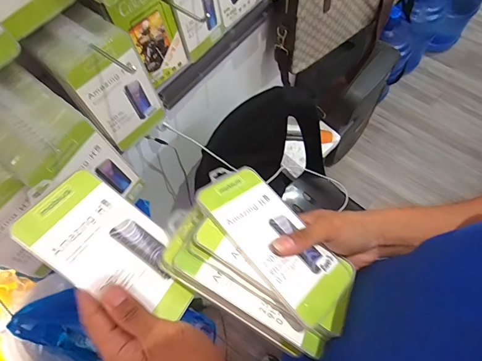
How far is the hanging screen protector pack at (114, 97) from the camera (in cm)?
46.5
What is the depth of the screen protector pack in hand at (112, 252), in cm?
32.4
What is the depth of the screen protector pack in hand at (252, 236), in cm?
35.4
